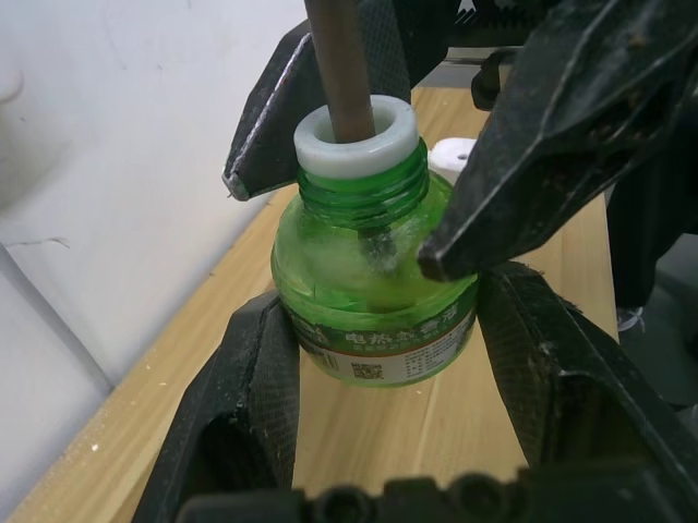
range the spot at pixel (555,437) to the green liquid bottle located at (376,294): 1.4 inches
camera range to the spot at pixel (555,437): 2.6 inches
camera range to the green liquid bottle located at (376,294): 2.9 inches
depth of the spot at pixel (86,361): 10.7 inches
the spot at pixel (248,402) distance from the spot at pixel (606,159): 2.5 inches
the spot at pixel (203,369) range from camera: 2.8 inches
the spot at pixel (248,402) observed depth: 2.5 inches
